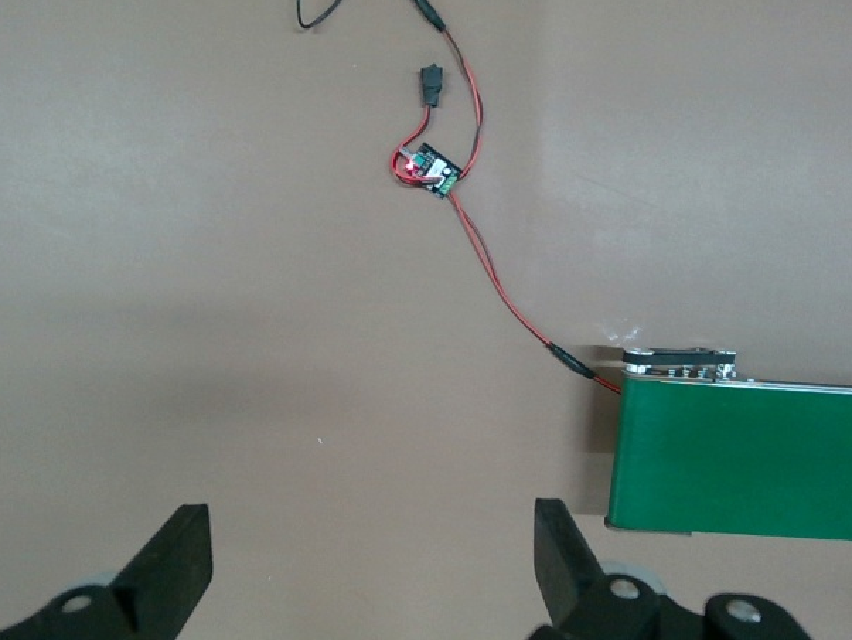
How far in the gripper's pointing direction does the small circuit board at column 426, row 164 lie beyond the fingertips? 40.2 centimetres
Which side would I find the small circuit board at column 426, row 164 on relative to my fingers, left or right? Right
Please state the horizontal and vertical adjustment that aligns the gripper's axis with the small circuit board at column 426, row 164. Right by 2.6 centimetres, up by 16.9 centimetres
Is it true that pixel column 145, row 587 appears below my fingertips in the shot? Yes
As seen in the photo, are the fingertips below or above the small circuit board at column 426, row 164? Below
